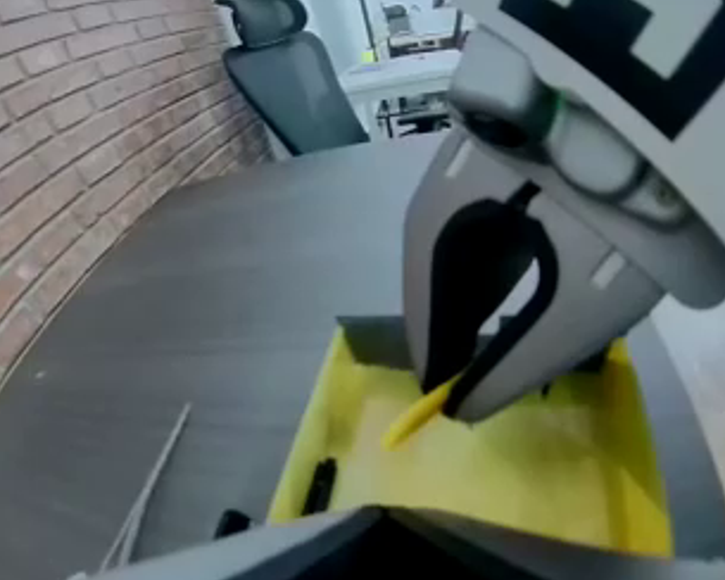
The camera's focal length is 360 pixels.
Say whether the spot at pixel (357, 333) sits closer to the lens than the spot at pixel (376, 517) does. no
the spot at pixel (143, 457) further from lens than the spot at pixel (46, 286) no
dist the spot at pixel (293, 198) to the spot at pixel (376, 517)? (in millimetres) 551 millimeters
